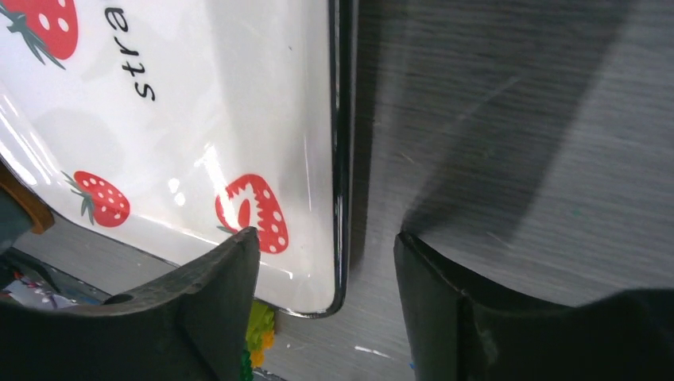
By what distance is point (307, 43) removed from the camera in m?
0.107

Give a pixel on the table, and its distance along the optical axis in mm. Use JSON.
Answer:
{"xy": [517, 119], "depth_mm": 97}

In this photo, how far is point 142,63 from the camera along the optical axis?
14.2cm

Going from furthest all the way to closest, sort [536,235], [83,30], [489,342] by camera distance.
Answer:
[83,30] > [536,235] > [489,342]

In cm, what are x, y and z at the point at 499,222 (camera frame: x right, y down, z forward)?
(6.0, 1.0, 12.2)

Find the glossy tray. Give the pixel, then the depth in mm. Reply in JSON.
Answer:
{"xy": [199, 95], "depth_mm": 142}

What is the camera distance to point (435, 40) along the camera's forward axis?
0.303 ft

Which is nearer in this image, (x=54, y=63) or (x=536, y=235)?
(x=536, y=235)

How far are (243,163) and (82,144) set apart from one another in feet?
0.405

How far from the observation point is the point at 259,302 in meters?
0.230

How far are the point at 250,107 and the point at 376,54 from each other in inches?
2.21

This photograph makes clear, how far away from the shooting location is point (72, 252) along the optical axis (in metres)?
0.387

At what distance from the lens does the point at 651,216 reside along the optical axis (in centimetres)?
9.7

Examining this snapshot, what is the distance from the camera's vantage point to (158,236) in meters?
0.239

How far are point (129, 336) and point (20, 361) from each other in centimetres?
1.6

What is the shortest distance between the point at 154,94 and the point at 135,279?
0.880ft

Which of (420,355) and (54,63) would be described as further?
(54,63)

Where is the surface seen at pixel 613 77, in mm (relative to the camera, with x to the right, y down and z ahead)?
(67, -28, 81)

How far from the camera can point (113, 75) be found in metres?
0.155
